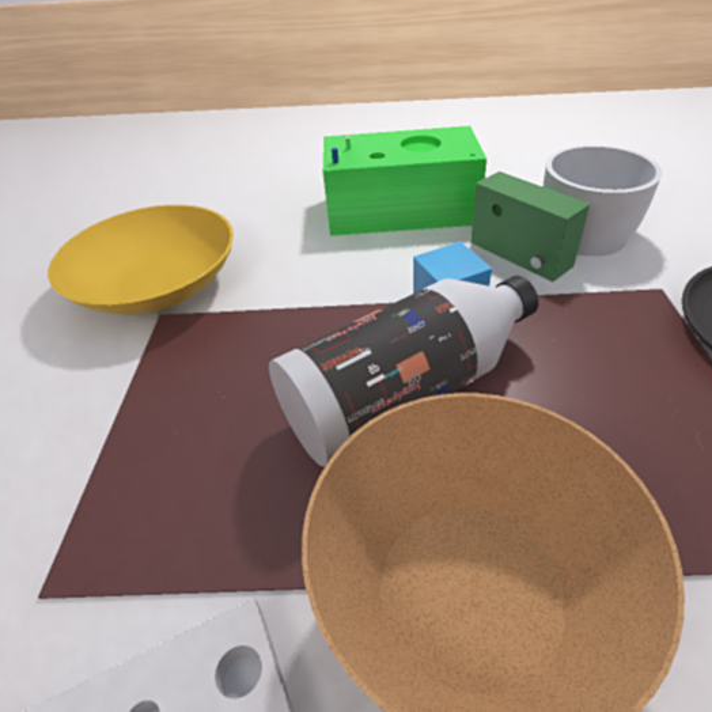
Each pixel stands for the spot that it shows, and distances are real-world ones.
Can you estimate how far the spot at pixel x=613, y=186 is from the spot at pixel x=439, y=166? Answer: 0.164 metres
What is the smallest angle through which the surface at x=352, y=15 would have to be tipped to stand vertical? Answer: 0 deg
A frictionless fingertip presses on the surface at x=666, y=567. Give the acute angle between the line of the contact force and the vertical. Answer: 80 deg
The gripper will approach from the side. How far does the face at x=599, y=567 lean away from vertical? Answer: 30 deg
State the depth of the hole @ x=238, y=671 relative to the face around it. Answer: 0.014 metres
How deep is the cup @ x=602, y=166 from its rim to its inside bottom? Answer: 0.061 metres
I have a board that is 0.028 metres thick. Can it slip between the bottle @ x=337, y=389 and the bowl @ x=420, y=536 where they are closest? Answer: no
